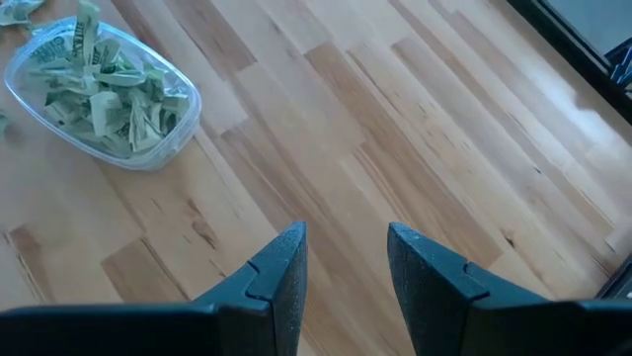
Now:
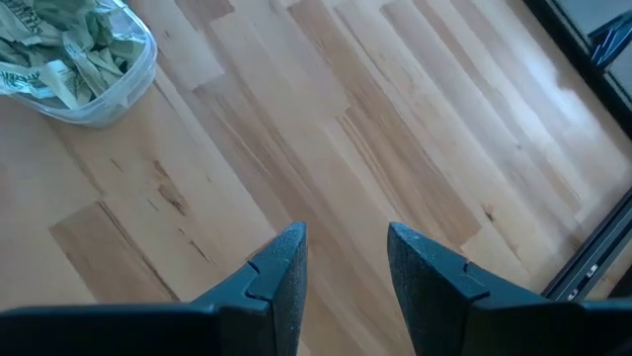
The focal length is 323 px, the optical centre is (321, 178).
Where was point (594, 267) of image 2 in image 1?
[631, 294]
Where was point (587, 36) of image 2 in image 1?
[603, 56]
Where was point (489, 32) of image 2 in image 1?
[500, 60]
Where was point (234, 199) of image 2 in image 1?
[259, 232]
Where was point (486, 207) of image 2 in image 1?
[506, 232]
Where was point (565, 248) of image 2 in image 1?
[597, 273]
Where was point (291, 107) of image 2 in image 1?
[310, 144]
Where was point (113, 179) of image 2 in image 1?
[153, 217]
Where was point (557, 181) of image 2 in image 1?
[583, 203]
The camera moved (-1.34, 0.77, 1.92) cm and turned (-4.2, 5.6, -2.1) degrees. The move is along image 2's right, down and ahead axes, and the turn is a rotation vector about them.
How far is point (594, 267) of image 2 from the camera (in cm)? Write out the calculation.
Match in image 1: (631, 294)
Lens distortion: small
Without the rotation = (631, 294) rotated by (4.2, -5.6, 2.1) degrees = (566, 269)
Parallax in x = 566 - 594 = -28 px
Pixels from centre = 566 - 321 = 245 px
Depth = (focal length × move right - pixels from centre × move ahead) / parallax = (323 × (-1.34) - 245 × 1.92) / (-28) = (-432.82 - 470.4) / (-28) = -903.22 / (-28) = 32.3 cm
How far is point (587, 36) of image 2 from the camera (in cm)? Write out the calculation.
Match in image 1: (603, 56)
Lens distortion: small
Without the rotation = (603, 56) rotated by (4.2, -5.6, 2.1) degrees = (563, 48)
Parallax in x = 563 - 587 = -24 px
Pixels from centre = 563 - 321 = 242 px
Depth = (focal length × move right - pixels from centre × move ahead) / parallax = (323 × (-1.34) - 242 × 1.92) / (-24) = (-432.82 - 464.64) / (-24) = -897.46 / (-24) = 37.4 cm
